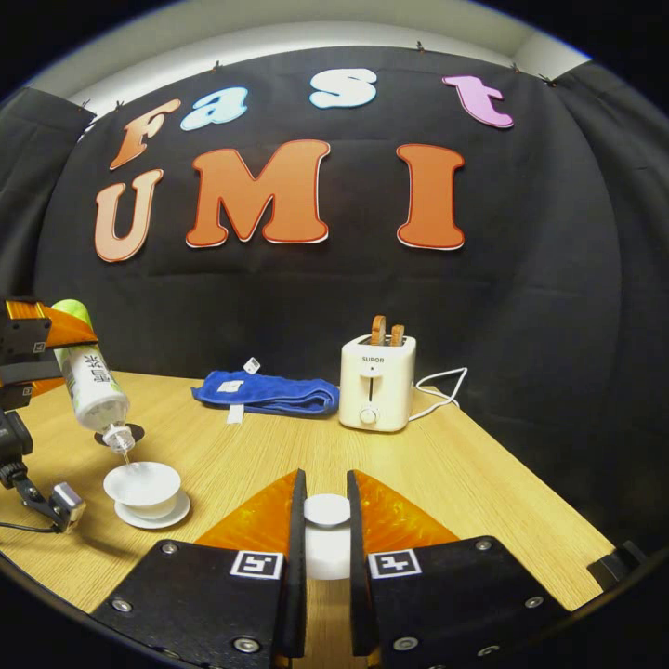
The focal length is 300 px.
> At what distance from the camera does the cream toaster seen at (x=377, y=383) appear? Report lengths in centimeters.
47 cm
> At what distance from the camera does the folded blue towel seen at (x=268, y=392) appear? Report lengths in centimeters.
63 cm
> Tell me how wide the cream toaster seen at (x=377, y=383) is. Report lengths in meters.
0.12 m
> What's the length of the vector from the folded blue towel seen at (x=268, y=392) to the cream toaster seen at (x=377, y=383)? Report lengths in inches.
10 in
